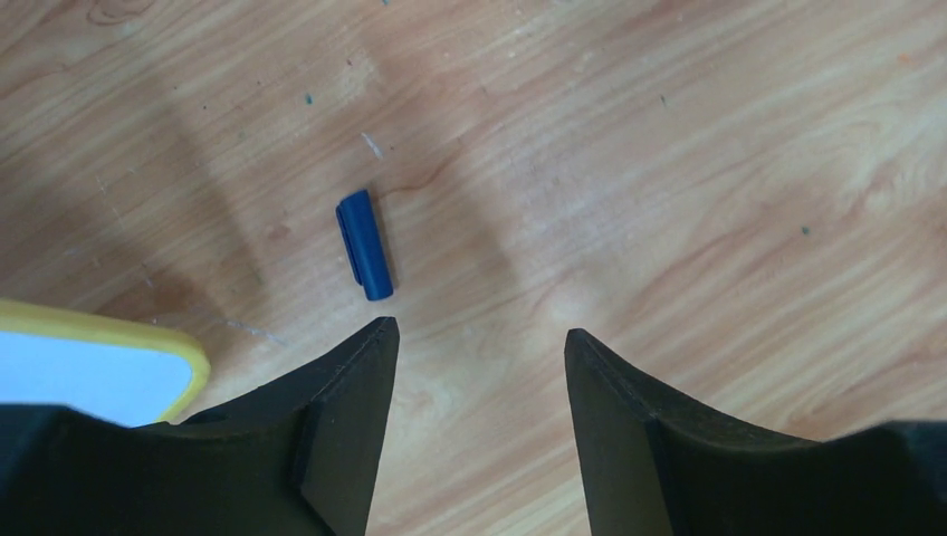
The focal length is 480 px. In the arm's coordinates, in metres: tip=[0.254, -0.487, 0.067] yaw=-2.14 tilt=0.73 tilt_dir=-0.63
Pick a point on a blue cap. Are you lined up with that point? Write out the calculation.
Blue cap: pixel (353, 211)
Going straight down, the gripper lands at: (475, 300)
Error right in the image ≈ -0.046 m
Error up in the image ≈ 0.036 m
Image right, in the arm's axes = (cos(yaw), sin(yaw)) = (cos(-2.14), sin(-2.14)) = (-0.539, -0.842)
Image up, in the arm's axes = (-sin(yaw), cos(yaw)) = (0.842, -0.539)
Move = error right × image right + error up × image up = -0.046 × (-0.539, -0.842) + 0.036 × (0.842, -0.539) = (0.055, 0.019) m
Target = tip + move = (0.254, -0.487) + (0.055, 0.019) = (0.309, -0.468) m
Length of the move = √(0.055² + 0.019²) = 0.058 m
Lined up (within 0.02 m)? 0.058 ≥ 0.02, so no
